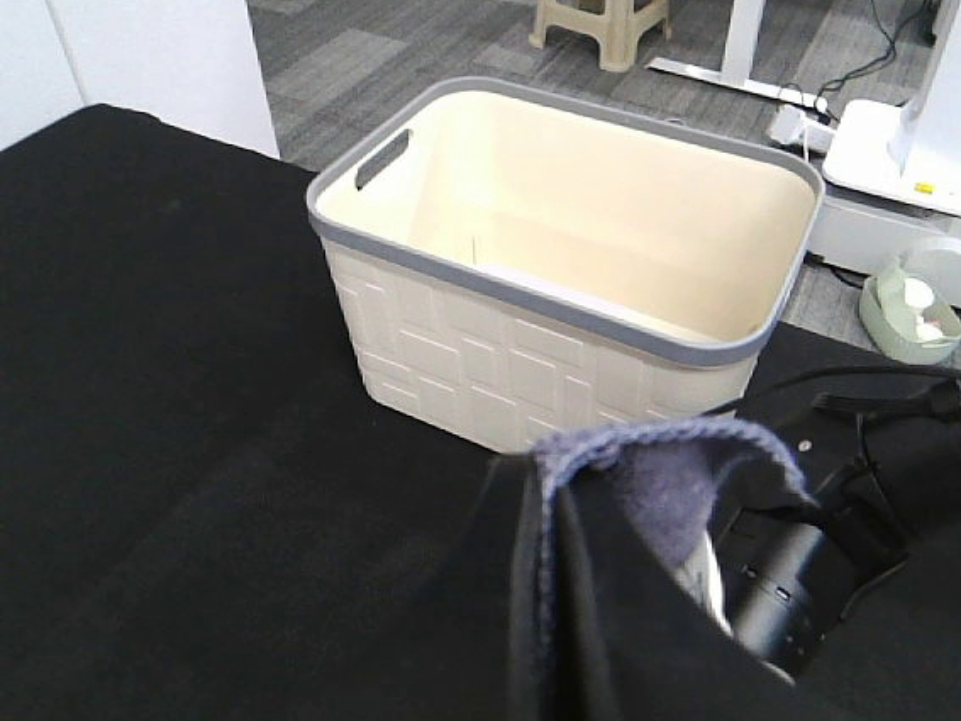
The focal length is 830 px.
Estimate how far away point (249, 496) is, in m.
0.67
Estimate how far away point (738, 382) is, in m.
0.56
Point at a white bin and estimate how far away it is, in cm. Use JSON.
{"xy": [551, 262], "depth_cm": 84.4}
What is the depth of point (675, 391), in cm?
55.3
